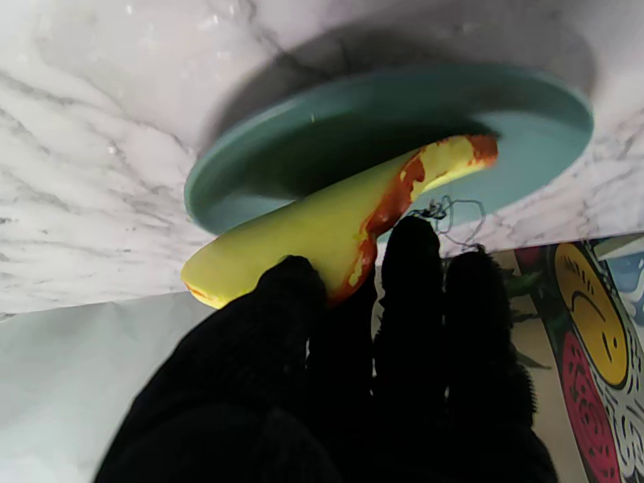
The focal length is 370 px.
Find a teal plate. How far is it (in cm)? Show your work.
Location: (371, 116)
Endpoints: (201, 159), (592, 128)
Size in pixels = √((592 − 201)² + (159 − 128)²) = 392 px
Actual size ≈ 14.4 cm
Depth = focal length × actual size / size in pixels = 370 × 14.4 / 392 = 13.6 cm
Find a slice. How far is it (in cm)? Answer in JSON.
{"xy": [326, 229], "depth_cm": 11.5}
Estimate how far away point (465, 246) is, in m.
0.420
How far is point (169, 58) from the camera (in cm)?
10.7
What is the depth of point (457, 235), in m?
0.368
